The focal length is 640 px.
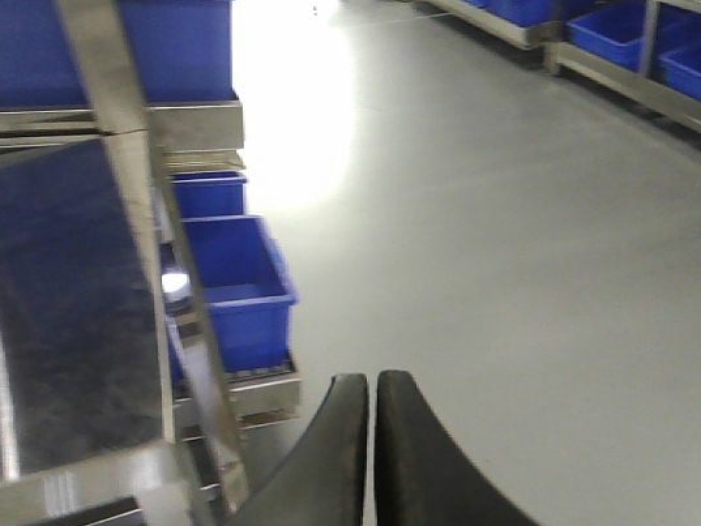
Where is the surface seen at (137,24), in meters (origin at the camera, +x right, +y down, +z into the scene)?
(-0.278, -0.313, 0.856)

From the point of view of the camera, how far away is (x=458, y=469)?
0.276 feet

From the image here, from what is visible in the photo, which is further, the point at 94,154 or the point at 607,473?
the point at 607,473

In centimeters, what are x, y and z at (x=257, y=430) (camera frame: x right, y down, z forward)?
(-20.3, 36.8, 142.8)

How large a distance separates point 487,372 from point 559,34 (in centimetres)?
226.9

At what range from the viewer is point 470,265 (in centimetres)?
193.6

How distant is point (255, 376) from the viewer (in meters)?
1.266

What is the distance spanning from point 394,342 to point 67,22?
1121 millimetres

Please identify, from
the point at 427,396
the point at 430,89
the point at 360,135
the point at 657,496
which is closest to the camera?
the point at 657,496

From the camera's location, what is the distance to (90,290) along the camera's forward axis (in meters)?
0.566

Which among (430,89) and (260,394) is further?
(430,89)

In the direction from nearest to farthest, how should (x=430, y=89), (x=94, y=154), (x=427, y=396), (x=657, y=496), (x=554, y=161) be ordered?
1. (x=94, y=154)
2. (x=657, y=496)
3. (x=427, y=396)
4. (x=554, y=161)
5. (x=430, y=89)

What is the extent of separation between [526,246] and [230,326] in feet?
3.670

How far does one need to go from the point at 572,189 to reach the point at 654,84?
731 mm

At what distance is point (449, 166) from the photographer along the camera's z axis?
250.7 cm

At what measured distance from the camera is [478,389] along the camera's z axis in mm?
1510

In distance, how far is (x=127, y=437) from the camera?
1.413 ft

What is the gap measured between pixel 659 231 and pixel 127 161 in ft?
5.693

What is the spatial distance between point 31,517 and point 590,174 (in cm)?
226.9

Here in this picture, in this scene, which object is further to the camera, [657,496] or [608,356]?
[608,356]

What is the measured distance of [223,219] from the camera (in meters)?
1.496

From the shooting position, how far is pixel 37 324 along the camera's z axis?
0.531 meters

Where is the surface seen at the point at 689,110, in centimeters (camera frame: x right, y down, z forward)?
(129.5, -58.4, 244.0)
